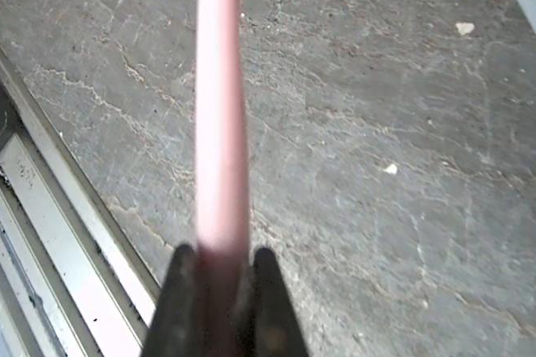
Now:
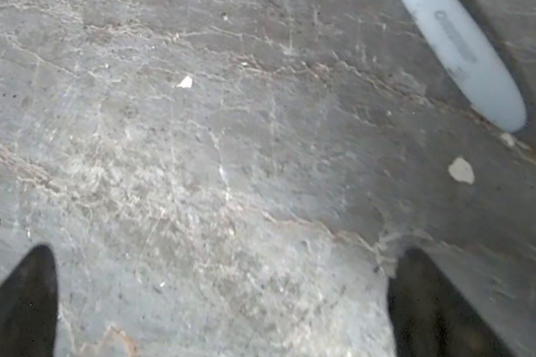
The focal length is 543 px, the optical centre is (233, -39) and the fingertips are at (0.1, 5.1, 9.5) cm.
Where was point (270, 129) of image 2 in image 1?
[465, 223]
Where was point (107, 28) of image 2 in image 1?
[325, 112]
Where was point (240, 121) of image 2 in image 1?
[438, 211]
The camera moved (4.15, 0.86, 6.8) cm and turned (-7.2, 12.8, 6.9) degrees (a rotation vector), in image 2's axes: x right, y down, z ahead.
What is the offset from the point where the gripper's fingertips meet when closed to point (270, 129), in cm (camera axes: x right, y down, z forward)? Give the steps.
Same point in image 1: (465, 223)
Lens distortion: small
Corrected for the turn = (465, 223) rotated by (7.2, -12.8, -6.9) degrees = (347, 110)
Parallax in x = 347 - 270 = 77 px
Pixels from centre = 347 - 233 = 114 px
Depth = (focal length * move right - pixels from centre * move ahead) / parallax = (543 * 4.15 - 114 * 6.8) / 77 = (2253.45 - 775.2) / 77 = 1478.25 / 77 = 19.2 cm
Right of the camera: about 1.3 cm
Down from the camera: about 5.5 cm
Offset = (right, down, depth) - fingertips = (1.3, 5.5, 19.2) - (0.1, 5.1, 9.5) = (1.2, 0.4, 9.7) cm
If I closed now, would that point be between the fingertips? no
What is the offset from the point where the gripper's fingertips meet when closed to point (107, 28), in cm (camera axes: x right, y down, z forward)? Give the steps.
Same point in image 1: (325, 112)
Lens distortion: small
Corrected for the turn = (325, 112) rotated by (7.2, -12.8, -6.9) degrees = (215, 34)
Parallax in x = 215 - 107 = 108 px
Pixels from centre = 215 - 233 = -18 px
Depth = (focal length * move right - pixels from centre * move ahead) / parallax = (543 * 4.15 - (-18) * 6.8) / 108 = (2253.45 - (-122.4)) / 108 = 2375.85 / 108 = 22.0 cm
Right of the camera: about -5.1 cm
Down from the camera: about 2.5 cm
Offset = (right, down, depth) - fingertips = (-5.1, 2.5, 22.0) - (0.1, 5.1, 9.5) = (-5.2, -2.6, 12.5) cm
If I closed now, would that point be between the fingertips? no
